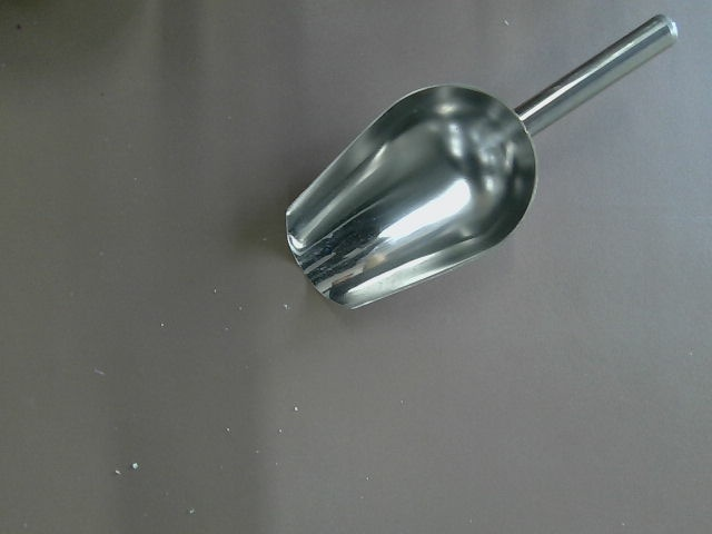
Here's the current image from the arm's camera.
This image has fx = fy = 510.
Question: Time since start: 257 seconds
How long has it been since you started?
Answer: It has been 257 seconds since I started.

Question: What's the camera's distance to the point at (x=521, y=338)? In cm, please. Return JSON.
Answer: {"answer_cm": 32.1}

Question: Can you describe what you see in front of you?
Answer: I see a shiny metal scoop lying on a plain, dull grey-brown surface. Its handle points toward the upper right, and its open end faces the lower left. A few tiny pale specks are scattered over the surface.

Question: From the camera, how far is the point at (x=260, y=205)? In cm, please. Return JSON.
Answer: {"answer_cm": 31.5}

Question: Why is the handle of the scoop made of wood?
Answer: The scoop's handle isn't wooden; it looks like shiny metal, the same as the rest of it.

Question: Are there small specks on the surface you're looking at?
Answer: Yes, there are a few tiny pale specks scattered on the surface.

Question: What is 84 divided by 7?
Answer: 84 divided by 7 is 12.

